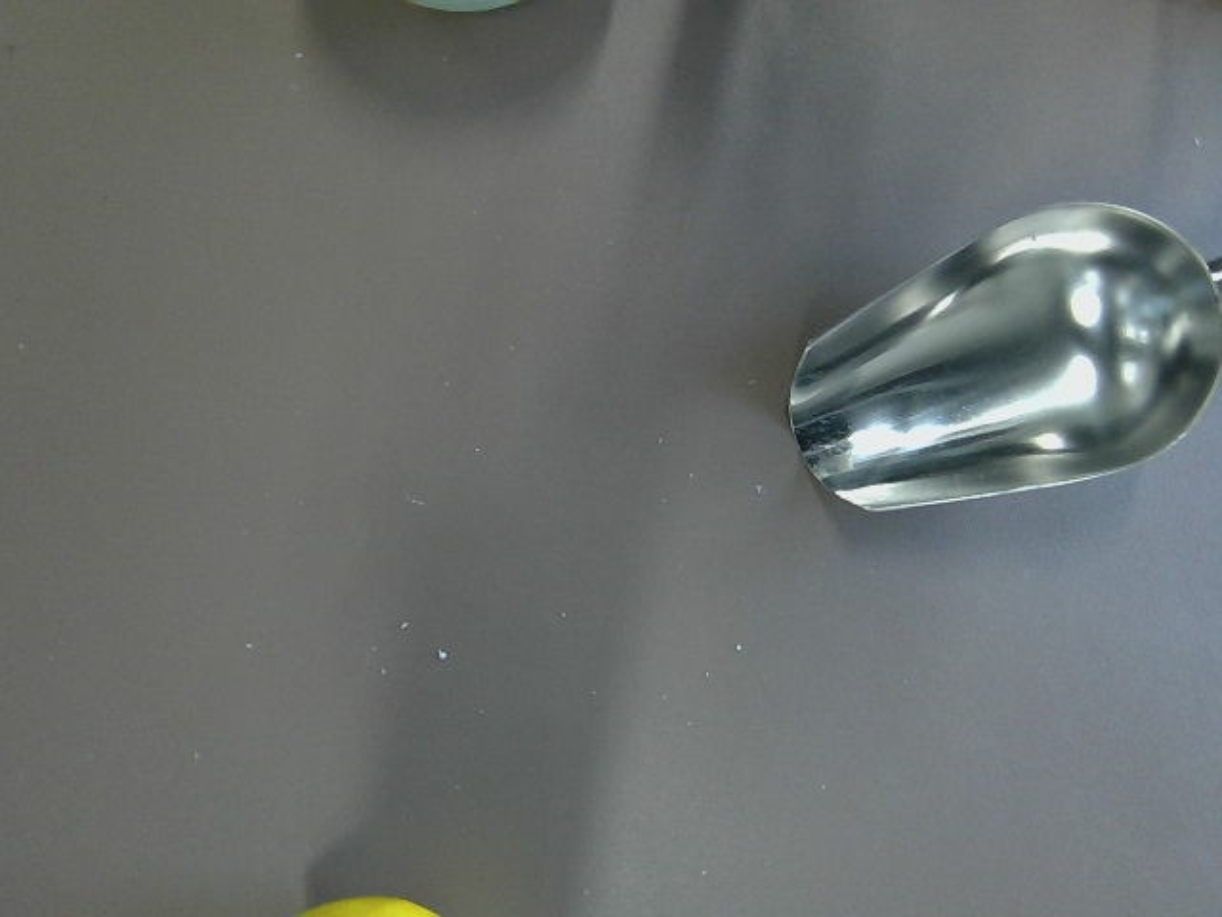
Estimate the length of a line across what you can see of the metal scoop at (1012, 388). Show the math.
Actual size ≈ 9.5 cm
Endpoints: (988, 233), (1028, 490)
Size in pixels = √((1028 − 988)² + (490 − 233)²) = 260 px
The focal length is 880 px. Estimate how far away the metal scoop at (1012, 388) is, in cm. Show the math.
Depth = focal length × actual size / size in pixels = 880 × 9.5 / 260 = 32.2 cm
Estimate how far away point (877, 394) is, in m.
0.331
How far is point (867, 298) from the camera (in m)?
0.353
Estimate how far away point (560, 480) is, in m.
0.356
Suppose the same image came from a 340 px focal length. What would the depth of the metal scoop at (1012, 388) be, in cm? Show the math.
Depth = focal length × actual size / size in pixels = 340 × 9.5 / 260 = 12.4 cm
